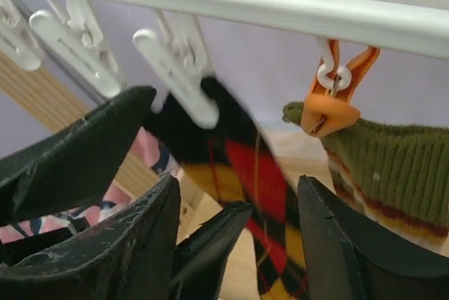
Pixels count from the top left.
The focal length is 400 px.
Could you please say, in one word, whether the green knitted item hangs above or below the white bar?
Below
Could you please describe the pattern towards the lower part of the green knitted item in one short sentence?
It has brown and pale stripes.
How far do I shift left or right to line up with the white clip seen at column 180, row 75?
left 2.7 cm
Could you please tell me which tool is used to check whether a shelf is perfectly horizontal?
A spirit level
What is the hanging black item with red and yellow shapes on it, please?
An argyle sock
